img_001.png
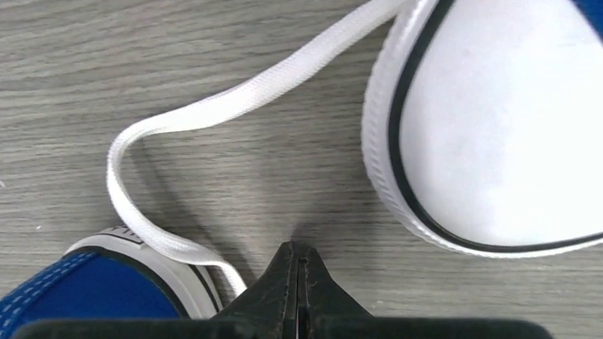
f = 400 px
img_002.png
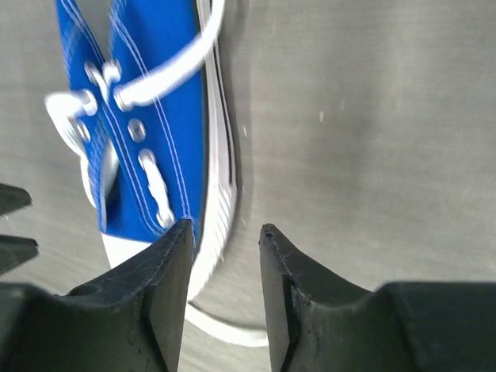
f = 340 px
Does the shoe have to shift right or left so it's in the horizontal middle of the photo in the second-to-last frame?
Right.
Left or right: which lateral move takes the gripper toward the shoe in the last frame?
Left.
